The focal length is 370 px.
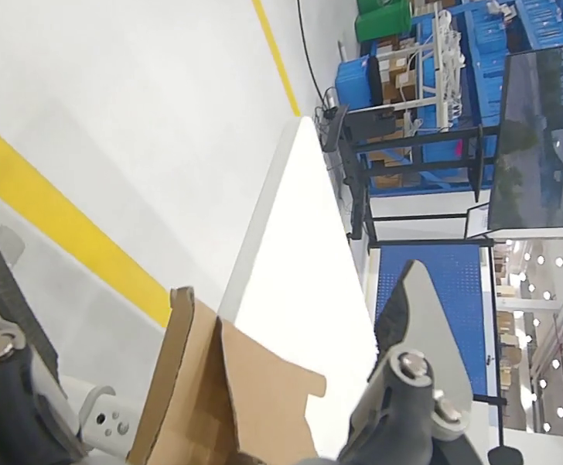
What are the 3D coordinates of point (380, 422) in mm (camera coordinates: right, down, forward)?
(20, 39, 79)

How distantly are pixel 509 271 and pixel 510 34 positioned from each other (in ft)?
9.170

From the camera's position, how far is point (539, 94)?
2.157m

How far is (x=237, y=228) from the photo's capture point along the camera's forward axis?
1512 millimetres

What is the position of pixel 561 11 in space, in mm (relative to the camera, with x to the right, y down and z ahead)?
(2571, -2034, 3731)

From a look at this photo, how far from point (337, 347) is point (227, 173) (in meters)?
1.104

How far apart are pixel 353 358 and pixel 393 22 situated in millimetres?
4346

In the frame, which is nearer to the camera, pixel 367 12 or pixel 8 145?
pixel 8 145

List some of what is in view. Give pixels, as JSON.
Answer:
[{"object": "carton", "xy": [237, 398]}]

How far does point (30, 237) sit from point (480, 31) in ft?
13.787

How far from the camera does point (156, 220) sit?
3.444 ft

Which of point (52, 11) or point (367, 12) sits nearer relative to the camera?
point (52, 11)

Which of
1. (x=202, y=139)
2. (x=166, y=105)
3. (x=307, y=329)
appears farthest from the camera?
(x=202, y=139)

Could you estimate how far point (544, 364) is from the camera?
526.6 centimetres

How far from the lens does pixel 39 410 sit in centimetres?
6.5

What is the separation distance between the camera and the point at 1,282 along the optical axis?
0.276ft

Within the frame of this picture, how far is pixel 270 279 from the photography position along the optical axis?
0.872 feet

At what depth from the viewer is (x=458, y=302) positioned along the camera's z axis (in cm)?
370.8
